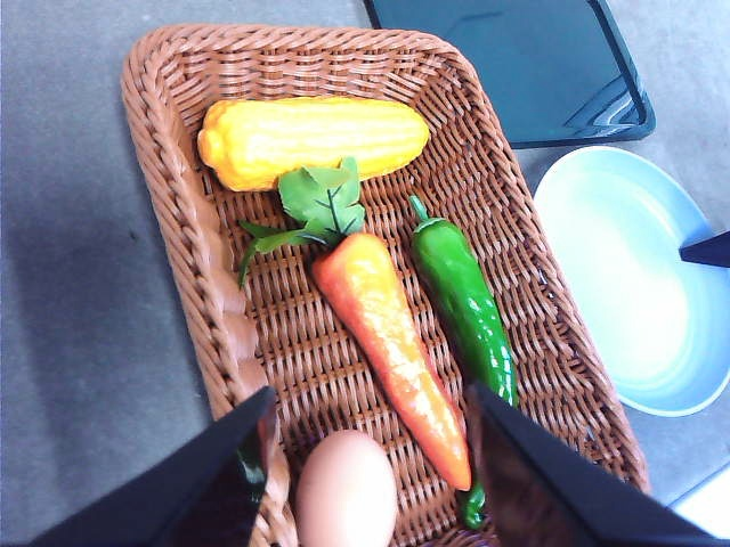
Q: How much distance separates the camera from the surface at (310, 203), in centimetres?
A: 25.7 cm.
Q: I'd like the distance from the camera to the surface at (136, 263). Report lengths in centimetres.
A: 25.8 cm.
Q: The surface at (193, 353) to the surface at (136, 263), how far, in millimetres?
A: 53 mm.
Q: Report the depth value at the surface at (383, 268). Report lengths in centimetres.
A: 25.7 cm.
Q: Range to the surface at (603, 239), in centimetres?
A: 40.4 cm.
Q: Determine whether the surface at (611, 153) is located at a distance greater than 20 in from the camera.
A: No.
